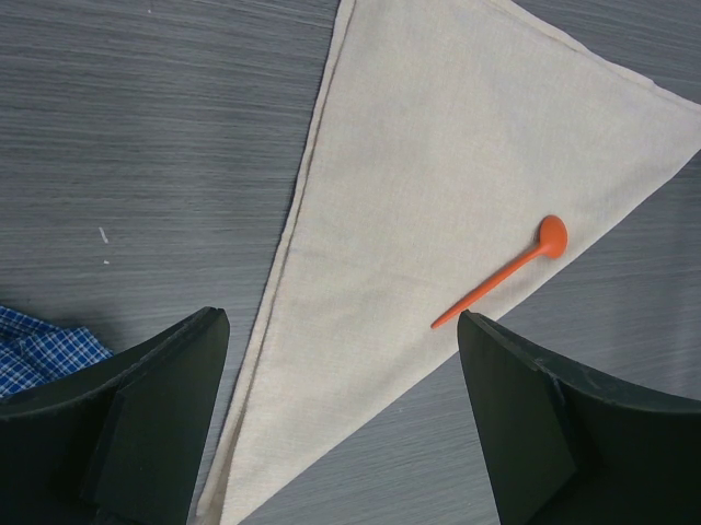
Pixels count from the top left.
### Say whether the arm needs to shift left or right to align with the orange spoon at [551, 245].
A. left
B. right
B. right

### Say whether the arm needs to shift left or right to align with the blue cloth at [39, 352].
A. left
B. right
A. left

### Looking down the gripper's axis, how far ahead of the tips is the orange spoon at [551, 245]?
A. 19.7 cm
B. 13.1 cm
A. 19.7 cm

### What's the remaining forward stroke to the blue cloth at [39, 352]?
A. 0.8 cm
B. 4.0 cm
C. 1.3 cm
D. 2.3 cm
B. 4.0 cm

